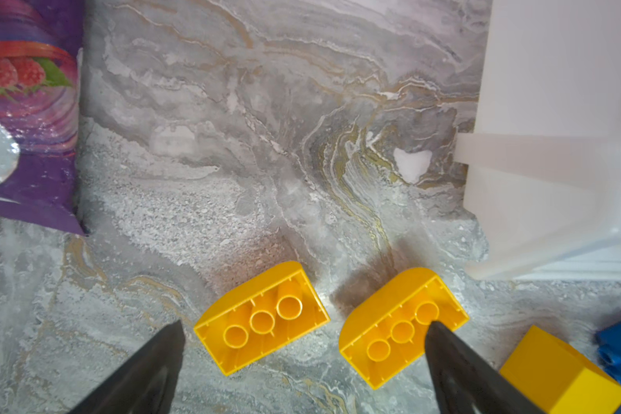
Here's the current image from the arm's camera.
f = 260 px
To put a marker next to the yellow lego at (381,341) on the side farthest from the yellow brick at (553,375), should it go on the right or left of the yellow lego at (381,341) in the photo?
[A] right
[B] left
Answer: [B] left
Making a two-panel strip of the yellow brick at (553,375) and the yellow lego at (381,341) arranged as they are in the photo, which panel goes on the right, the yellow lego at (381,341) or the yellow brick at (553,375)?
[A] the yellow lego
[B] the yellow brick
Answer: [B] the yellow brick
